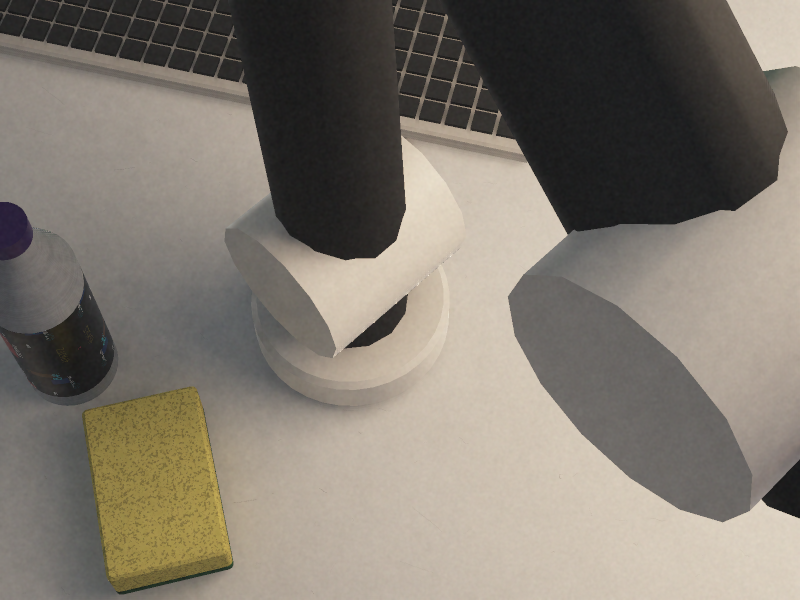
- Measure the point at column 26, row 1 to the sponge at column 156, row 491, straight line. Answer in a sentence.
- In the real scene, the point at column 26, row 1 and the sponge at column 156, row 491 are separated by 16.3 in, point to point.
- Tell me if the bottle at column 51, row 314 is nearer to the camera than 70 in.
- Yep.
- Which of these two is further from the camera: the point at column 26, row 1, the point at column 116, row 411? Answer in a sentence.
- Between the point at column 26, row 1 and the point at column 116, row 411, the greater distance from the camera belongs to the point at column 26, row 1.
